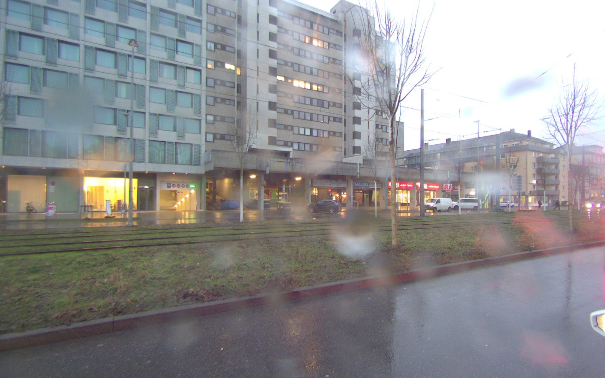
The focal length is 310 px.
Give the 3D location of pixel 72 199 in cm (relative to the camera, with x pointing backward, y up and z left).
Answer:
(-3163, -82, 2373)

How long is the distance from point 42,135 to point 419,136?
3403 centimetres

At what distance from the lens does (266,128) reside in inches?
1986

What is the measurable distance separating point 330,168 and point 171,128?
69.0ft

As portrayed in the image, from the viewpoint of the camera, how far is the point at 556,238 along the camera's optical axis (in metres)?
9.91

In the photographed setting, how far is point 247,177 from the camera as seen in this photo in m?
45.2

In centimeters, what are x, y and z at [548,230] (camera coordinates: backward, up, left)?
(-1230, -151, -966)

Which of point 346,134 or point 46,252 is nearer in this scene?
point 46,252

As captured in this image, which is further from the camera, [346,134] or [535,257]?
[346,134]

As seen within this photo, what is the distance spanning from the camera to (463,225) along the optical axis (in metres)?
14.1

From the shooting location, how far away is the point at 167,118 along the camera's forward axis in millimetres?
35911

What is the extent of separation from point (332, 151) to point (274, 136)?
44.9 ft

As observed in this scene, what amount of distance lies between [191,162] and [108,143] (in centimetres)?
820

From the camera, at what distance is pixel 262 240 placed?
865cm

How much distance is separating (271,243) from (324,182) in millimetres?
37548

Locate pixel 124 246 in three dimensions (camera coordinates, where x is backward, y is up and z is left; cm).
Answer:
(-764, -130, 443)

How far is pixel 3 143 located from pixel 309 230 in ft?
105

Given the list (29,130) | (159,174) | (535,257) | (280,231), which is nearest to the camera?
(535,257)

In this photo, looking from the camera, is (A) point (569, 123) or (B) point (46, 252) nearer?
(B) point (46, 252)

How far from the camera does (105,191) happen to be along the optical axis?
3313cm

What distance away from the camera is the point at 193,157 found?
117 feet

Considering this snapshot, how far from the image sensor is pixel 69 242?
26.6ft

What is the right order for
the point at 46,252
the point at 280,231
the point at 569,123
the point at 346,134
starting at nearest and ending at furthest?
the point at 46,252 < the point at 280,231 < the point at 569,123 < the point at 346,134
